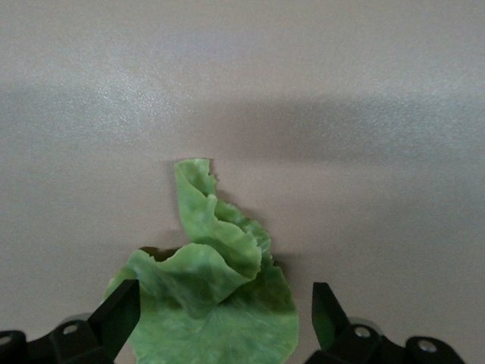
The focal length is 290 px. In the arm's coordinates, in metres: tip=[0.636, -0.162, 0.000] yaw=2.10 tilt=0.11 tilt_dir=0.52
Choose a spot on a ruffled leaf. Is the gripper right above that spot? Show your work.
Ruffled leaf: at (216, 304)
Where the gripper would land: (226, 296)
Gap right in the picture: about -0.005 m
Gap up in the picture: about -0.001 m
Picture right, in the arm's axes = (cos(yaw), sin(yaw)) = (cos(2.10), sin(2.10)) = (-0.505, 0.863)
Picture up, in the arm's axes = (-sin(yaw), cos(yaw)) = (-0.863, -0.505)
Move = gap right * picture right + gap up * picture up = -0.005 * (-0.505, 0.863) + (-0.001) * (-0.863, -0.505) = (0.003, -0.004) m
Goal = tip + move = (0.636, -0.162) + (0.003, -0.004) = (0.639, -0.166) m
Length of the move = sqrt(0.003^2 + (-0.004)^2) = 0.005 m
Lined up (within 0.02 m)? 0.005 < 0.02, so yes
